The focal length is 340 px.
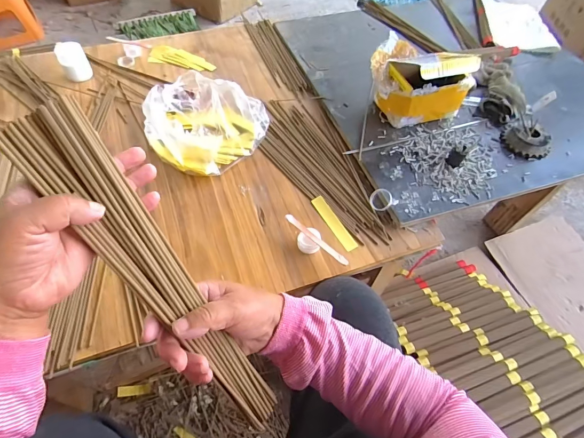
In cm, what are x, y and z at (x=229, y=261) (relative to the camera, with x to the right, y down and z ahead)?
(-9.8, 6.5, 53.3)

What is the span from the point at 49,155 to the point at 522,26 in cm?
120.1

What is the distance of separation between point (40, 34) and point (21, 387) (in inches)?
77.19

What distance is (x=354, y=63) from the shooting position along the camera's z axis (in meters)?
0.805

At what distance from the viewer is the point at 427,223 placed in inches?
23.36

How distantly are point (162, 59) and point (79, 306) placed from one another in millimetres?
613

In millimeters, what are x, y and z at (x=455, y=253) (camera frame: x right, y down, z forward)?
(493, 104, 1063)

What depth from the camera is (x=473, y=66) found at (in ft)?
2.108

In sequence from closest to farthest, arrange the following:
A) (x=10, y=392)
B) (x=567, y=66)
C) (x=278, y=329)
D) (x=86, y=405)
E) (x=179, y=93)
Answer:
1. (x=10, y=392)
2. (x=278, y=329)
3. (x=179, y=93)
4. (x=86, y=405)
5. (x=567, y=66)

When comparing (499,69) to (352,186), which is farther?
(499,69)

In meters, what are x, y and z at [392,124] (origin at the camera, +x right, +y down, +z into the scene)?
(0.202, -0.192, 0.695)

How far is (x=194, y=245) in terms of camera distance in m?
0.545

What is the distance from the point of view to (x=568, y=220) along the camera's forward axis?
1.144 meters

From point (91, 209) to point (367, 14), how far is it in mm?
998

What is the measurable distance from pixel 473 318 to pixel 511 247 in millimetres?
293

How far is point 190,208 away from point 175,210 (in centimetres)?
2.6

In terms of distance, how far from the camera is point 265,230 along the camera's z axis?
56.9 cm

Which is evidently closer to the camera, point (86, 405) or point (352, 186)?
point (352, 186)

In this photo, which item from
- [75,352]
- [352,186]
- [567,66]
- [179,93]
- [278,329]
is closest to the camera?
[278,329]

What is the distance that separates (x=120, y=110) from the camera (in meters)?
0.701

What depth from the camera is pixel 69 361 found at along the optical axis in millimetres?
436

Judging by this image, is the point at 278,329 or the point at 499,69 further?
the point at 499,69

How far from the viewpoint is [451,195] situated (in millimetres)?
604
